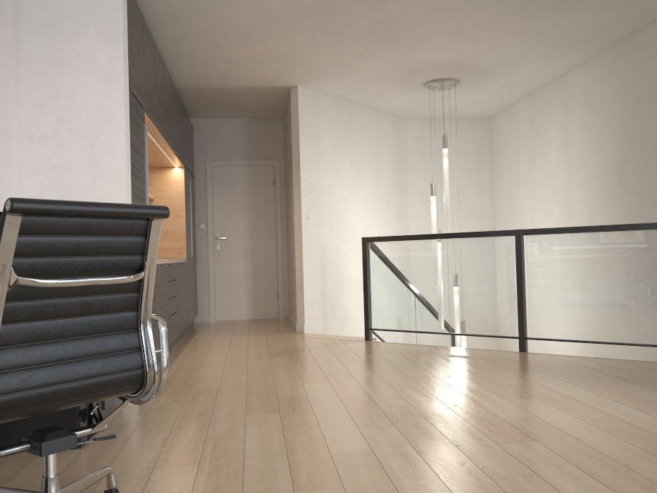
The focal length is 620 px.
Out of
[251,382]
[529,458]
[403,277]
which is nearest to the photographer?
[529,458]

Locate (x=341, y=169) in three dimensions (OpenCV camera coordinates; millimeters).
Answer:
(159, -916, 7407)

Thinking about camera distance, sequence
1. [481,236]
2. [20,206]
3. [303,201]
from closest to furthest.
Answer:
1. [20,206]
2. [481,236]
3. [303,201]

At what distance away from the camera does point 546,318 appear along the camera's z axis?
500 cm

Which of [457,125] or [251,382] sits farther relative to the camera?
[457,125]

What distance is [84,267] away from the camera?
1.71m

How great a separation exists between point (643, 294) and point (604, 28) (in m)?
2.33

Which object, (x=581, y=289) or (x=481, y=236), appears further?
(x=481, y=236)

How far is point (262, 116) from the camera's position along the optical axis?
825 cm

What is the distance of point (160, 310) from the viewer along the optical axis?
16.1ft

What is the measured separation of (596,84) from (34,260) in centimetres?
582

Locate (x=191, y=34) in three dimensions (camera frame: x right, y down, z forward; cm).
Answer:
(-114, -176, 518)

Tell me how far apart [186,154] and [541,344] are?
4745 mm

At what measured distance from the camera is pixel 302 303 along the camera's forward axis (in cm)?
680

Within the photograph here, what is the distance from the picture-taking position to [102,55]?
145 inches

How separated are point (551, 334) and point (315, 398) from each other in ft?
7.49

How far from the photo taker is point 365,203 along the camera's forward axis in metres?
7.78

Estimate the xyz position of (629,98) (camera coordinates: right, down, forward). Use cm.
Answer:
(268, -132, 555)

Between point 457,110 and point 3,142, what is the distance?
6094mm

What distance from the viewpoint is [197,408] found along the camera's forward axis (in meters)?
3.49

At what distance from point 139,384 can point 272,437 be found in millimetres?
1159

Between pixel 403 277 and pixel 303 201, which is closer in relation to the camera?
pixel 403 277

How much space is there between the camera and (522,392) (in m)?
3.65
